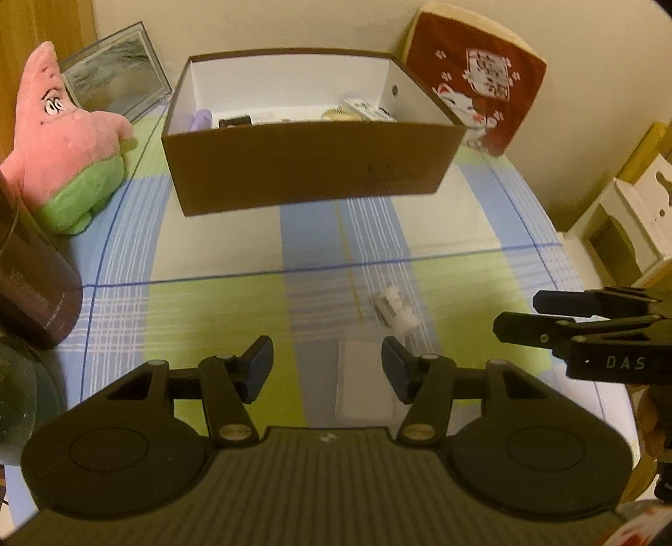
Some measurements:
Question: What's the z-distance of the spot at pixel (431, 376) from the camera?
Answer: 0.089 meters

Question: How far back from the spot at pixel (523, 33) is the spot at pixel (573, 229) along the optical axis?
Answer: 0.405 meters

Question: The spot at pixel (166, 64) is how far from the camera?
Answer: 0.475 meters

Question: The spot at pixel (425, 318) — depth?
Answer: 0.321 meters

Question: So is the spot at pixel (553, 55) further from the camera than 1 meter, would you say? Answer yes or no.
Answer: no

Question: What's the depth of the spot at pixel (131, 381) in this frame?
Answer: 0.076 meters

